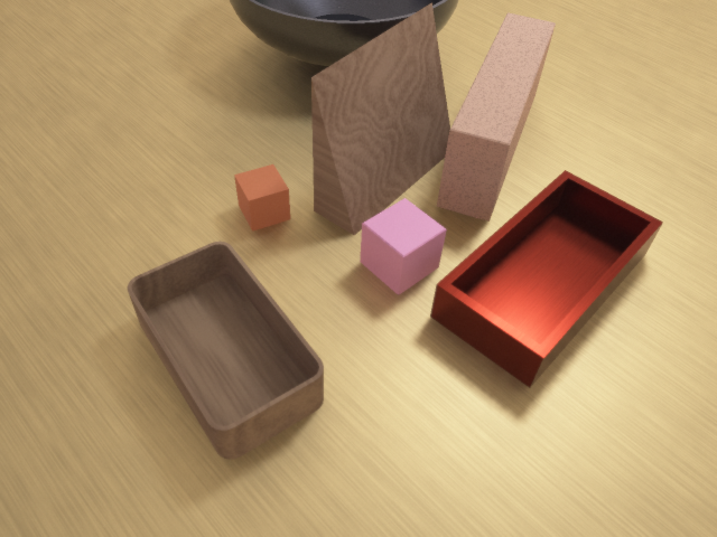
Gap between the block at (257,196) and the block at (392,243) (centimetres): 5.9
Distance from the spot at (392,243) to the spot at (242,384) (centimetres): 11.4
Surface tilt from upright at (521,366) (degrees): 0
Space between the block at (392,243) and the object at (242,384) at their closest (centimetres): 7.1
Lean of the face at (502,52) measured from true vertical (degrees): 90
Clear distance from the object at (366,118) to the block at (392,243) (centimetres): 2.0
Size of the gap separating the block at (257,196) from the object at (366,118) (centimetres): 1.7
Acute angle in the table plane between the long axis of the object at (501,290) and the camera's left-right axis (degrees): 47
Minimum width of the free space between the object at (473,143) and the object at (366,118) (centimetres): 0.6
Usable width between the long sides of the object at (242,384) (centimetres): 5.7
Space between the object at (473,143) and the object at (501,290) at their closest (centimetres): 2.1
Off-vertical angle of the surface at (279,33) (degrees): 12
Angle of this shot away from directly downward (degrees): 41
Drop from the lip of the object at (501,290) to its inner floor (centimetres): 2.4
